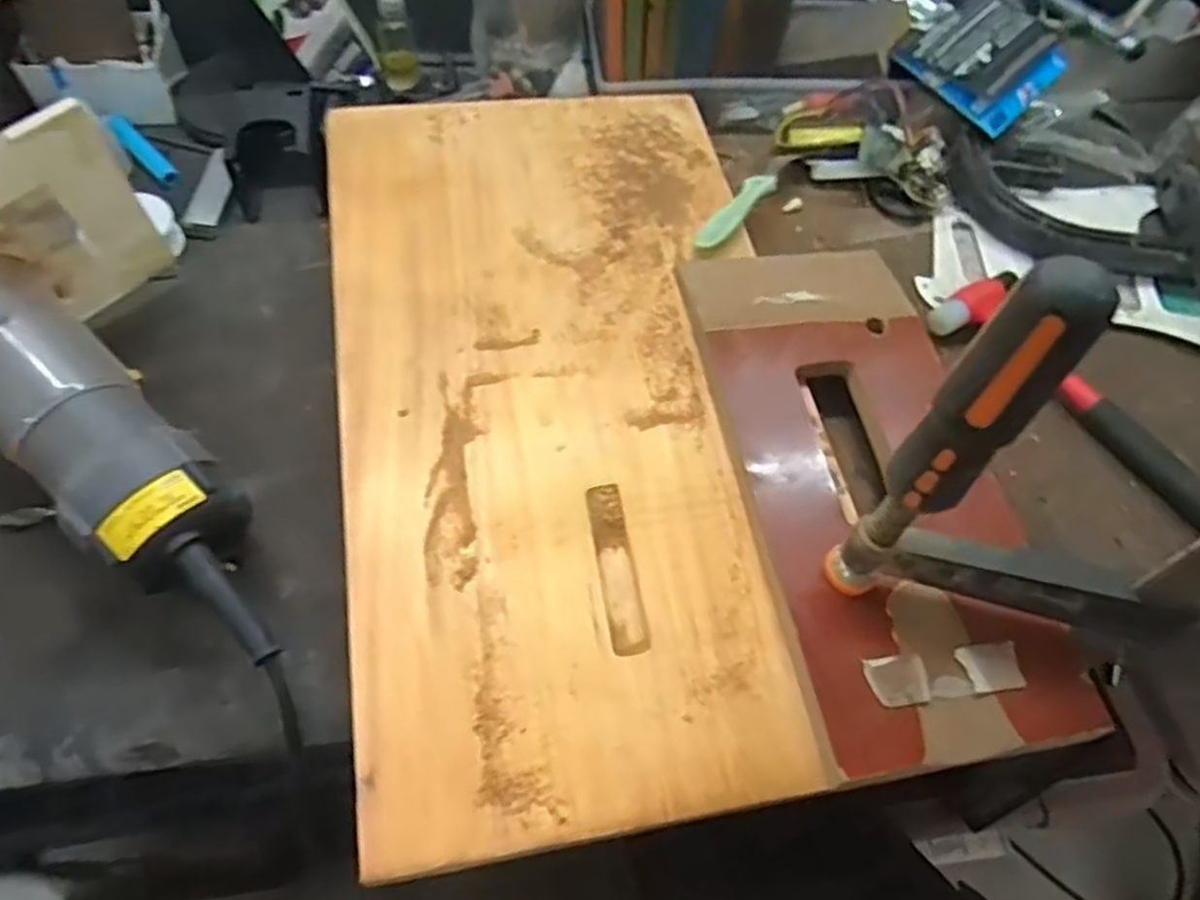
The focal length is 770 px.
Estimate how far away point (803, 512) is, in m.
0.450
